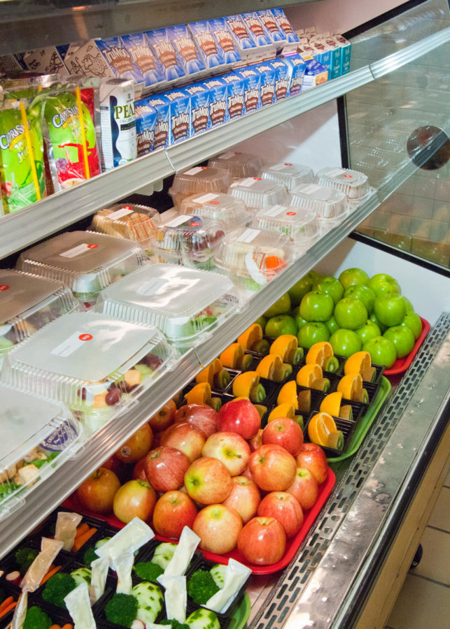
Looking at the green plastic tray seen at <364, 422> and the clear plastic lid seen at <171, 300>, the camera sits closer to the clear plastic lid.
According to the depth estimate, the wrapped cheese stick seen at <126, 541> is 1.36 m from the camera.
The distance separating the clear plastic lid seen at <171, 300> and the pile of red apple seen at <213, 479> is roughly 0.30 m.
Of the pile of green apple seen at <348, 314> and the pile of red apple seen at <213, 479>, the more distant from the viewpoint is the pile of green apple.
